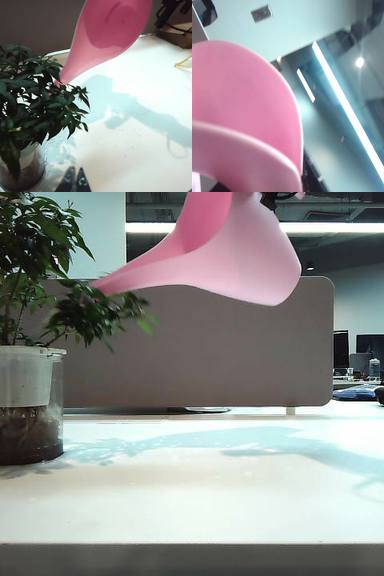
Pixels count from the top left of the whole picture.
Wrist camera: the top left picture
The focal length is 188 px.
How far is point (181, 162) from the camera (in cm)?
50.6
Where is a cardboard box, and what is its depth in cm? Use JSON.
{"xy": [187, 36], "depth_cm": 97.3}
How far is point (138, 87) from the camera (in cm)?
73.3
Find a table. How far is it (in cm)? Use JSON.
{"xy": [145, 156], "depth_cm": 51.0}
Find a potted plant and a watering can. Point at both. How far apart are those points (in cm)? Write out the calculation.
Potted plant: pixel (13, 103), depth: about 20.5 cm
Watering can: pixel (108, 28), depth: about 36.9 cm
Offset in the image plane: about 18.4 cm
Depth offset = 36.9 - 20.5 = 16.4 cm
Distance = sqrt(offset in the image plane^2 + depth offset^2) = sqrt(18.4^2 + 16.4^2) = 24.6 cm
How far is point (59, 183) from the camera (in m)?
0.437
